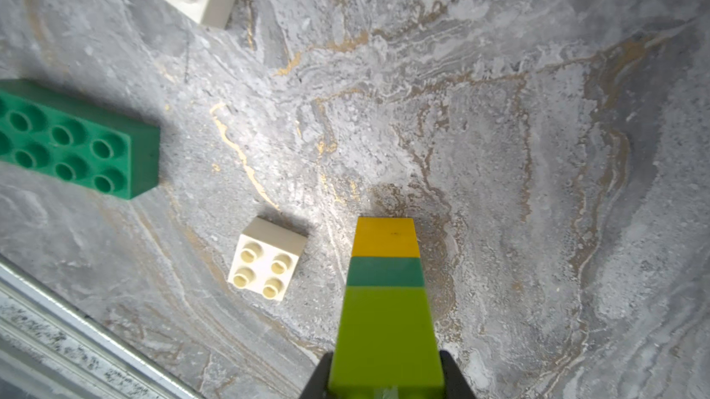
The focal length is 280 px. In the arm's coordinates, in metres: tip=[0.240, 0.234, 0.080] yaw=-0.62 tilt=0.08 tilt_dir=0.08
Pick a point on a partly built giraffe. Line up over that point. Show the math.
Partly built giraffe: pixel (387, 293)
Where the gripper would land: (390, 368)
Error right in the picture ≈ 0.000 m
Error up in the picture ≈ 0.017 m
Picture right, in the arm's axes = (cos(yaw), sin(yaw)) = (cos(-0.62), sin(-0.62)) = (0.814, -0.581)
Picture up, in the arm's axes = (-sin(yaw), cos(yaw)) = (0.581, 0.814)
Move = error right · picture right + error up · picture up = 0.000 · (0.814, -0.581) + 0.017 · (0.581, 0.814) = (0.010, 0.014) m
New position = tip + move = (0.240, 0.234) + (0.010, 0.014) = (0.250, 0.248) m
Length of the move = √(0.010² + 0.014²) = 0.017 m
Lined up before the move (within 0.02 m)? 0.017 < 0.02, so yes
